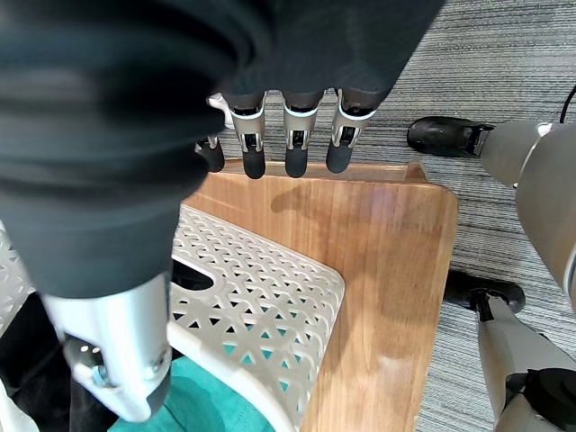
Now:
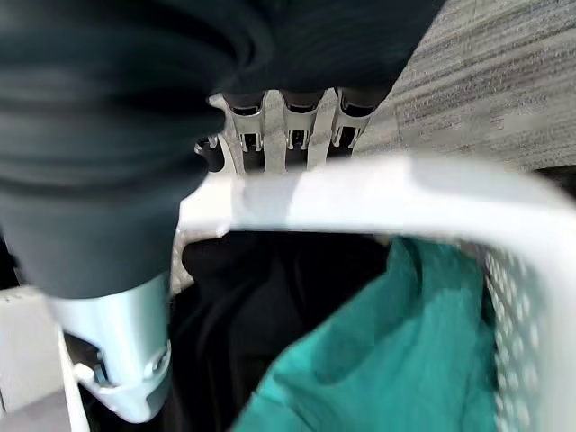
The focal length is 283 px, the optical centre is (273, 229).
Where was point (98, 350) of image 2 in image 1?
on the gripper
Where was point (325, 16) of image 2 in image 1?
on the gripper
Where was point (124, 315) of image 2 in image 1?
on the gripper
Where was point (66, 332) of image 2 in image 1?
on the gripper
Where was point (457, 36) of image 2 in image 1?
out of view
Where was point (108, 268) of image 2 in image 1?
on the gripper
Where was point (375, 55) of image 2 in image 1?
on the gripper
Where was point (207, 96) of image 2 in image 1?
on the gripper
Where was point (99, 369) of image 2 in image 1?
on the gripper
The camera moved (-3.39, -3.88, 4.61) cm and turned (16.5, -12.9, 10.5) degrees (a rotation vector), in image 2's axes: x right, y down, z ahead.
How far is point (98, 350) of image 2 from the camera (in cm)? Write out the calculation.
Same point in image 1: it moves with the camera, so can't triangulate
Depth by eye ≈ 7.0 cm
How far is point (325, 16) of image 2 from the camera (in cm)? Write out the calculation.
Same point in image 1: it moves with the camera, so can't triangulate
Depth by eye ≈ 6.1 cm
